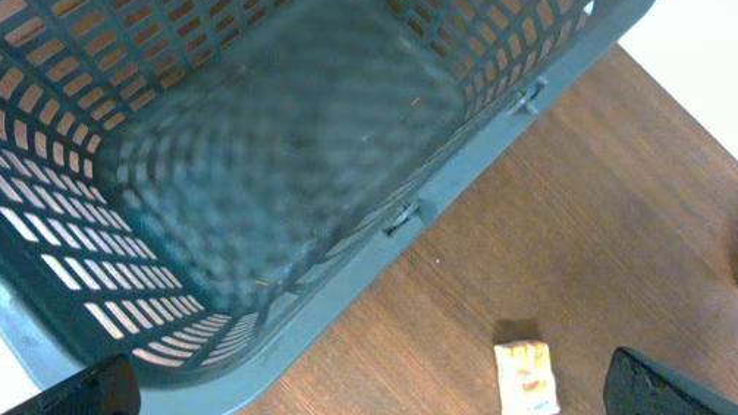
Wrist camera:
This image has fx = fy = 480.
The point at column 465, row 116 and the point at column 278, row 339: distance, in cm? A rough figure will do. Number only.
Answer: 39
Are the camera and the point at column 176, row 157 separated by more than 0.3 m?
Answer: Yep
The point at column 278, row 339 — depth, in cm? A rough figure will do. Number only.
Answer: 22
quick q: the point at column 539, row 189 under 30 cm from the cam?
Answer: Nope
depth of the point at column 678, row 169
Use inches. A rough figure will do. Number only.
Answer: 24
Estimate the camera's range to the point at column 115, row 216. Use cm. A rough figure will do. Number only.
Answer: 46
